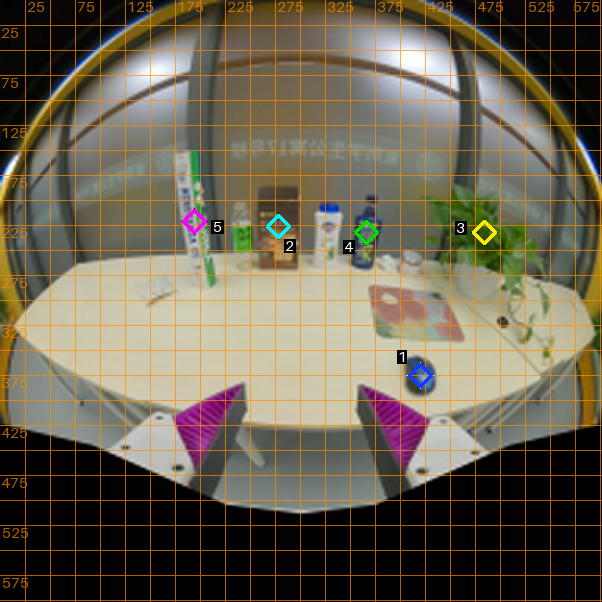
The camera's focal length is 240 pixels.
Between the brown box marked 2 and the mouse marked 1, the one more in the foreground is the mouse.
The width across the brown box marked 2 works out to 10.6 cm.
